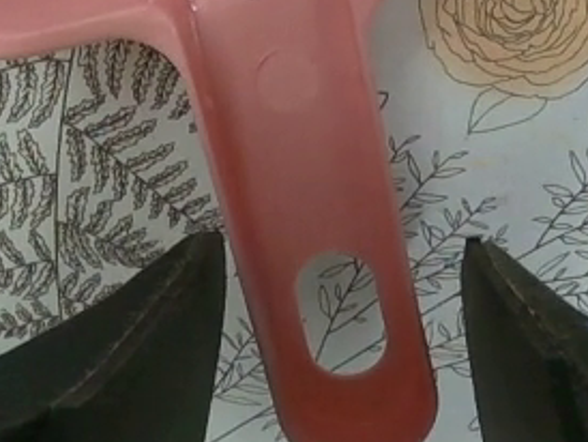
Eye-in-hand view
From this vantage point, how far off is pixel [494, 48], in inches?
About 6.0 inches
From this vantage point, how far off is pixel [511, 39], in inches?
About 6.0 inches
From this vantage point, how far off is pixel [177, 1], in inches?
About 4.4 inches
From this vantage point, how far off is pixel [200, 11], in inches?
About 4.5 inches
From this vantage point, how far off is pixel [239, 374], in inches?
About 7.8 inches
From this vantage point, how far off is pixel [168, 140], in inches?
About 6.5 inches
